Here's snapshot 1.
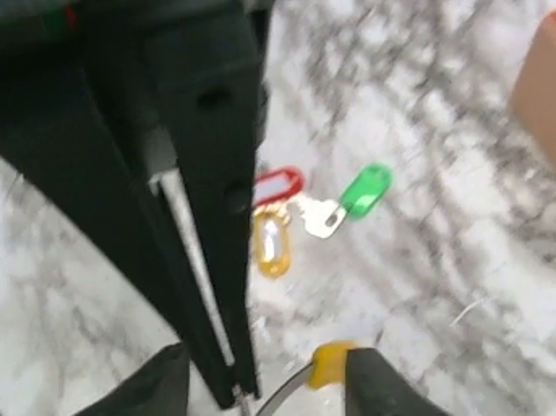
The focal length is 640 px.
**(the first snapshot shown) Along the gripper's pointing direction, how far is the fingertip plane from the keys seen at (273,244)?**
Something like 21.8 centimeters.

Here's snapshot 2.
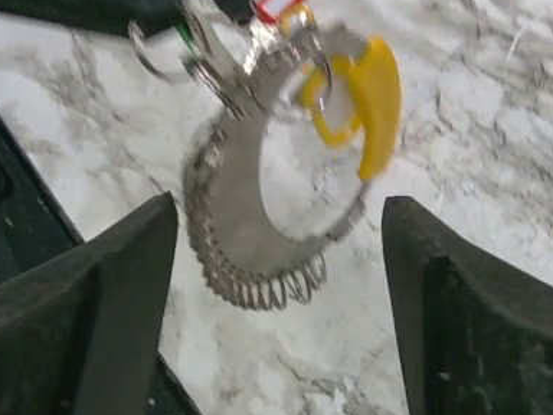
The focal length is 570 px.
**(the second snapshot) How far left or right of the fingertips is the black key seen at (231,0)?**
About 4.3 centimeters left, I think.

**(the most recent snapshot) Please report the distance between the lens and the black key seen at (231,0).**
The camera is 41.6 centimeters from the black key seen at (231,0).

